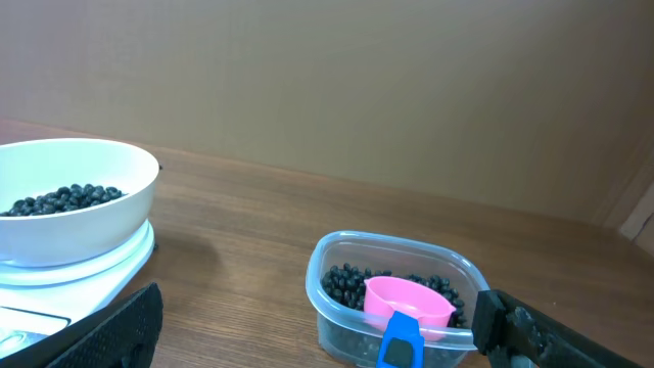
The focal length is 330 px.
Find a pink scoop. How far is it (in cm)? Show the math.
Location: (382, 302)
Edges: (366, 290), (451, 313)
Span in pixels = √((451 − 366)² + (313 − 290)²) = 88 px
Real span ≈ 7.2 cm
Distance = focal length × real span ÷ span in pixels = 330 × 7.2 ÷ 88 = 27.0 cm
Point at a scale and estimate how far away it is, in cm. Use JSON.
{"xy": [51, 295], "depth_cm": 27.4}
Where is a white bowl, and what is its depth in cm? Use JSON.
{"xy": [62, 238], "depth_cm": 25.7}
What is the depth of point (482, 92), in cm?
55.6
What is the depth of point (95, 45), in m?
0.578
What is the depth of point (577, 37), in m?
0.512
